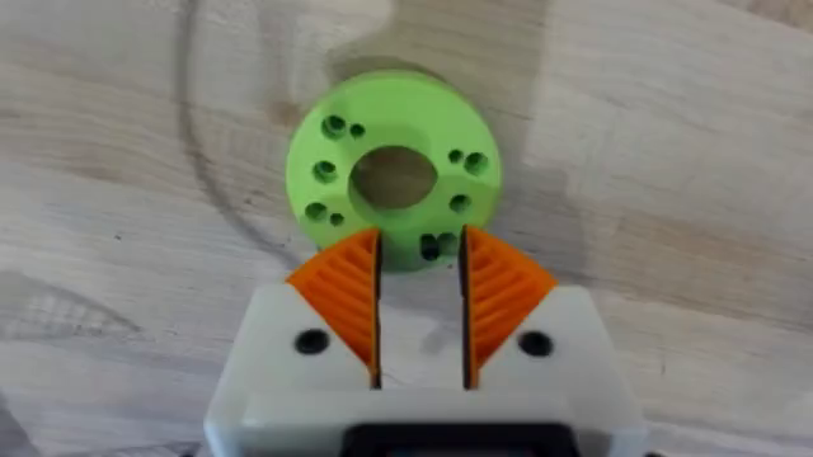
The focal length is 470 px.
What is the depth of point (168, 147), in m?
0.201
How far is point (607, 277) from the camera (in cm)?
24.1
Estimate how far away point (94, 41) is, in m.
0.179
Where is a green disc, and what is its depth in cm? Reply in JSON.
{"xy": [390, 108], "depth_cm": 17.5}
